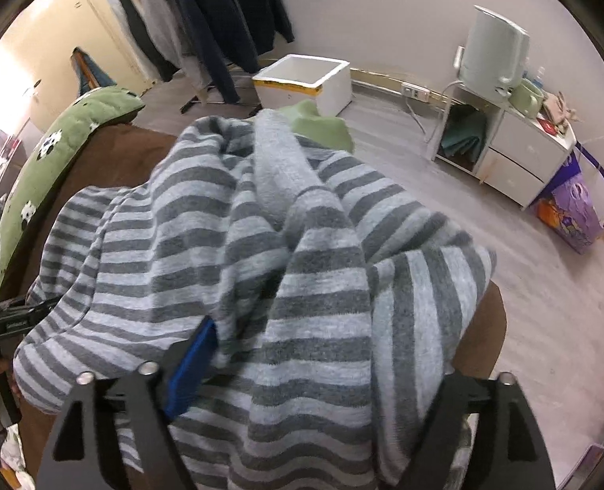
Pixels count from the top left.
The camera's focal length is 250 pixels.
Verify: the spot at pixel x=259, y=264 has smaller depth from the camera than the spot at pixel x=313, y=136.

yep

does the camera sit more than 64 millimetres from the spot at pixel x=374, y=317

yep

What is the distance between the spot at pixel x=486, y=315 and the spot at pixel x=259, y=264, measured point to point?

215 millimetres

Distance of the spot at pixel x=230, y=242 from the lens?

110 millimetres

